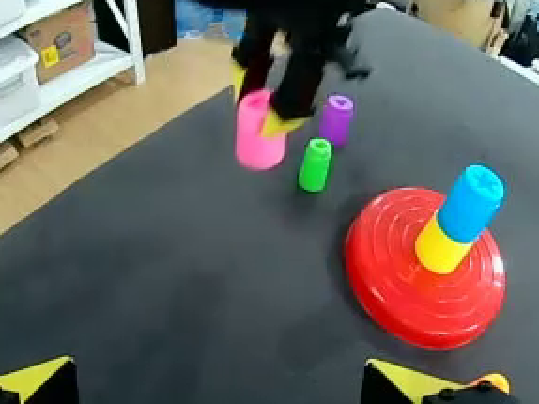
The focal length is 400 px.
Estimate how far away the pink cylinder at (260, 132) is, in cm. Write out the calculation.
Actual size ≈ 6.5 cm
Edge pixels: (260, 91), (260, 170)
Size in pixels = 170 - 91 = 79 px
Distance = focal length · actual size / size in pixels = 400 · 6.5 / 79 = 32.9 cm
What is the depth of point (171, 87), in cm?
178.3
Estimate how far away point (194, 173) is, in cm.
42.8
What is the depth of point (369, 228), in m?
0.357
